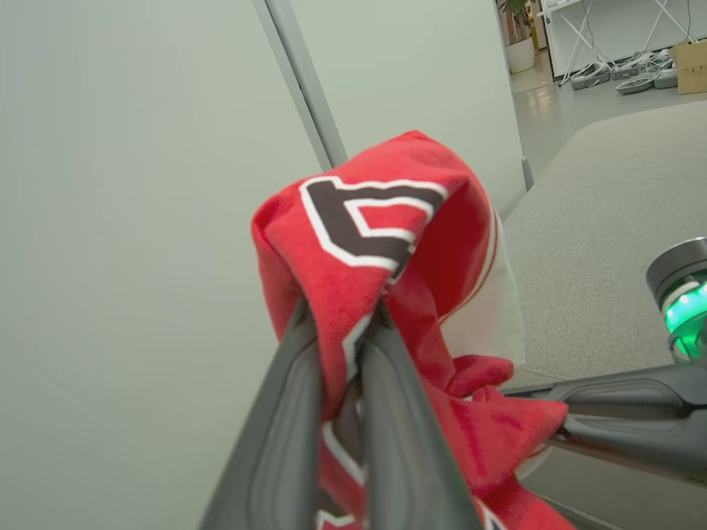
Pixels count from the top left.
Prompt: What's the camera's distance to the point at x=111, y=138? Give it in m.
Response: 0.444 metres

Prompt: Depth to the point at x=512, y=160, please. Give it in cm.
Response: 136.1 centimetres

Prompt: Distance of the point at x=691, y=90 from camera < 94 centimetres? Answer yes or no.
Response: no

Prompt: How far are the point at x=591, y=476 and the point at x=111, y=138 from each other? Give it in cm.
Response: 73.4 centimetres

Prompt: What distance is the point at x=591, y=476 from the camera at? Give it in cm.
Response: 43.8 centimetres

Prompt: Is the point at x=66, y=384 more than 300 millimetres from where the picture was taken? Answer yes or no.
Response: yes

